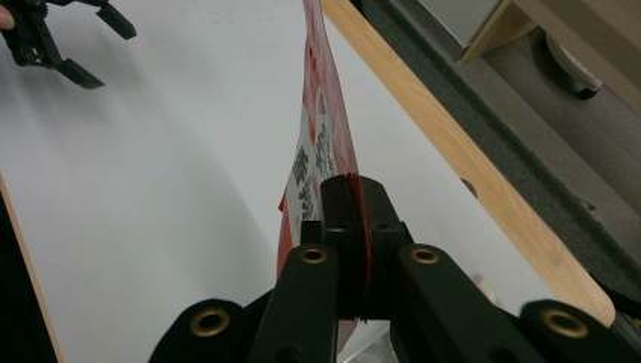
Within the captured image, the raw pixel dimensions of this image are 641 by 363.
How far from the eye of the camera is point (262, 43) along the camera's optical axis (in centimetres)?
51.9

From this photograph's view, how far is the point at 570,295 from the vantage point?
448mm

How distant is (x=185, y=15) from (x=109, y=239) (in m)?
0.363

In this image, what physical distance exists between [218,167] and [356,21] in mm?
395

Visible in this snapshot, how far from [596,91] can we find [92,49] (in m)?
2.027

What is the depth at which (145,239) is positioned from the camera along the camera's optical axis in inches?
14.04

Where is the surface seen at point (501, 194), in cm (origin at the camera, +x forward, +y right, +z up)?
(50.1, 27.8, -2.0)

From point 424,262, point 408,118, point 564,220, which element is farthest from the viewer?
point 564,220

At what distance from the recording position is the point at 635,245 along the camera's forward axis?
4.187ft

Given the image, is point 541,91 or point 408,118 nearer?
point 408,118

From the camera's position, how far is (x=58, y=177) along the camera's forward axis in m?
0.368

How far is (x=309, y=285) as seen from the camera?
0.207 feet

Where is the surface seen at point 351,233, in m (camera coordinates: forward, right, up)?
(0.082, 0.008, -0.013)

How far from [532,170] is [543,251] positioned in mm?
1049

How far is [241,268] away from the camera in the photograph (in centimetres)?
36.3

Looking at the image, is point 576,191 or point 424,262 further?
point 576,191

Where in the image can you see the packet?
[325,127]

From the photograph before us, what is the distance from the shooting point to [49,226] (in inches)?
13.53
